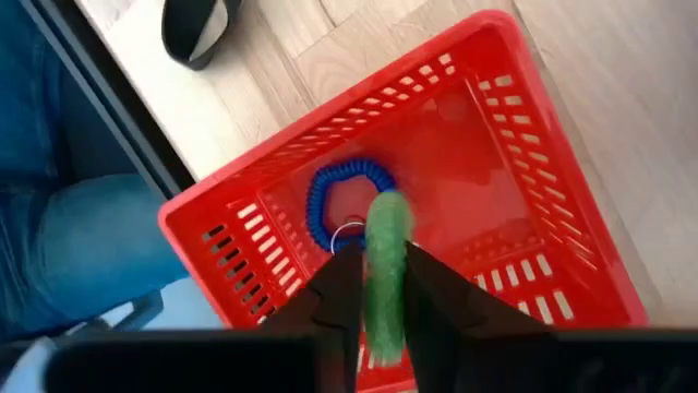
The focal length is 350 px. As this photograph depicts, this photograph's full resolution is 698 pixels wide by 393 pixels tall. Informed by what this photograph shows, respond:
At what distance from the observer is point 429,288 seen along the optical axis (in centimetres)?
7.4

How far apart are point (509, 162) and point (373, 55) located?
7.8cm

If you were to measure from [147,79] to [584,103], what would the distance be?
0.719 feet

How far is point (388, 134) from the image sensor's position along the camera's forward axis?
168 mm

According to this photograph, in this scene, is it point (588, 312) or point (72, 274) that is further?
point (72, 274)

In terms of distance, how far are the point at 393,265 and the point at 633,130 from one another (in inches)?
4.86

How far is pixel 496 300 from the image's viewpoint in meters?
0.069

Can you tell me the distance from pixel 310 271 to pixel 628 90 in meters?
0.170

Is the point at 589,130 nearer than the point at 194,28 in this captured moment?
Yes

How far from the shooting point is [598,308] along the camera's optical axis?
0.398 ft

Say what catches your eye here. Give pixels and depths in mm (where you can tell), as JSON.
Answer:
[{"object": "blue coil", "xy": [340, 201], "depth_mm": 183}, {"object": "green band", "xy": [383, 286]}, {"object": "red basket", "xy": [513, 207], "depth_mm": 164}]

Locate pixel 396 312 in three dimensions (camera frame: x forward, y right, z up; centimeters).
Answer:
(9.0, 1.2, -3.0)

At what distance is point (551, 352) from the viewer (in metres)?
0.038

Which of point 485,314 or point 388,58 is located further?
point 388,58

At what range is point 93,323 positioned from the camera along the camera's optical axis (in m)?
0.657

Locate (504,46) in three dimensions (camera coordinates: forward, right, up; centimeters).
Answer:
(9.9, 4.4, 4.1)

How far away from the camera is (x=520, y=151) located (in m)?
0.138

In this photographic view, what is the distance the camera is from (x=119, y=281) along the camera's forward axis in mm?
553
